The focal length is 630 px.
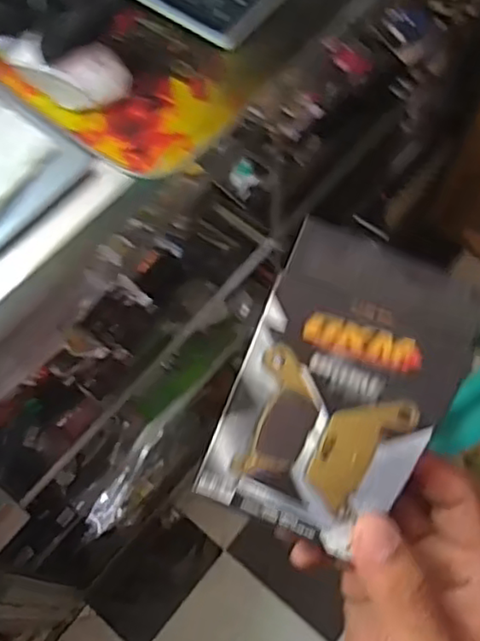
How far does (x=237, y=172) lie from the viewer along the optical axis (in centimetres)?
106.1

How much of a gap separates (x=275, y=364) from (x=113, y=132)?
1.176 feet

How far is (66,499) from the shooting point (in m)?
1.058

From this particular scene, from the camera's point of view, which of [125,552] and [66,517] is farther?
[125,552]

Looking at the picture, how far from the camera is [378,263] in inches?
10.07

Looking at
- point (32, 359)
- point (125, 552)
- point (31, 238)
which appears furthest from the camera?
point (125, 552)

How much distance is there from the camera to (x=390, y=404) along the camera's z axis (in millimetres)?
254

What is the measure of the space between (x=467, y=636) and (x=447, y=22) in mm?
1197

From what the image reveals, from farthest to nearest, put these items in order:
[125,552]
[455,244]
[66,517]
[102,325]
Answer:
[455,244], [125,552], [66,517], [102,325]

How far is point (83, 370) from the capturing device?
35.53 inches

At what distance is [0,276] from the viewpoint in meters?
0.490

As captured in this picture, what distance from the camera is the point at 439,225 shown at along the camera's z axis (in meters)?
1.573

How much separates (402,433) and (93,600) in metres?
1.233

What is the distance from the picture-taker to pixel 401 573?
25.6 cm

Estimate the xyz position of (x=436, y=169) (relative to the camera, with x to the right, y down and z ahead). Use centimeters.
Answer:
(44.6, -34.4, 145.4)

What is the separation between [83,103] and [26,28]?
0.084m

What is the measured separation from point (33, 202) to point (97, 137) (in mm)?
84

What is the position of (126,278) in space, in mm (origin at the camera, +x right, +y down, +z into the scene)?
(-172, -63, 957)

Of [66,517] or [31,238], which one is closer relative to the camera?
[31,238]

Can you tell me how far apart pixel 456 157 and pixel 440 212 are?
0.154 metres

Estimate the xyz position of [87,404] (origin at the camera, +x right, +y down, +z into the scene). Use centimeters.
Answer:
(-27.4, 15.2, 113.1)

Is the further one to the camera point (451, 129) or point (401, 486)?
point (451, 129)

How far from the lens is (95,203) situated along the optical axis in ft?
1.694
